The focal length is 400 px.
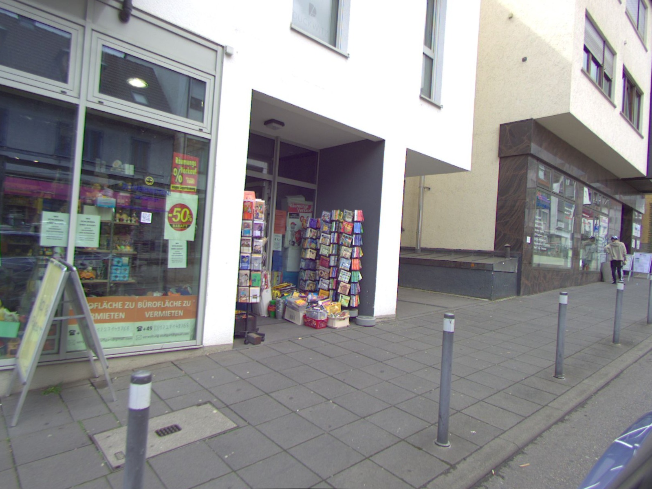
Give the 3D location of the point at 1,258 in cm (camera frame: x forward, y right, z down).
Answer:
(635, -532, 22)

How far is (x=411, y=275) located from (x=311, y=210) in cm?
452

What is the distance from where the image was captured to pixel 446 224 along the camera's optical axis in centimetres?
1225

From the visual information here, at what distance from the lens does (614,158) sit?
14.2 meters

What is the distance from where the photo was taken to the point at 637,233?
62.0ft

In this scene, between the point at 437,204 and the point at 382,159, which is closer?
the point at 382,159

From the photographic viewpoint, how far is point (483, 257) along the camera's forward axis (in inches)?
417

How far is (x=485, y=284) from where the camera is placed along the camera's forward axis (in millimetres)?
9859

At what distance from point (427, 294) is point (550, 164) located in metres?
5.25

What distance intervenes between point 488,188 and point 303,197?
239 inches

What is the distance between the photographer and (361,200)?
707cm

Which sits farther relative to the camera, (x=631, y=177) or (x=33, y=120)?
(x=631, y=177)

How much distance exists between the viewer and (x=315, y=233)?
738cm

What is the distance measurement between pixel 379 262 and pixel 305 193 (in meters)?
2.34

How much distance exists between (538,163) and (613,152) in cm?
461

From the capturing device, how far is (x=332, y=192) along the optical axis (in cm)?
762

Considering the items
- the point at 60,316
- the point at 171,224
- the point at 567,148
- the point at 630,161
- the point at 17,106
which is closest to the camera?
the point at 17,106

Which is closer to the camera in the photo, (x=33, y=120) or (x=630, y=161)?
(x=33, y=120)

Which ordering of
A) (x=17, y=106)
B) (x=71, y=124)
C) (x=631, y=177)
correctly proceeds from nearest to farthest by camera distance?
1. (x=17, y=106)
2. (x=71, y=124)
3. (x=631, y=177)

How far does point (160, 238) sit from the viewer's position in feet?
13.6

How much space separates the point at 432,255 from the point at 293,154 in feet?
16.7

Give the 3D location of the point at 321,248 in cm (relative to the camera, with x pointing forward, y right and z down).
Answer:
(715, -9, 6)

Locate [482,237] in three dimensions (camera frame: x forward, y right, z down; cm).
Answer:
(1144, 430, -19)
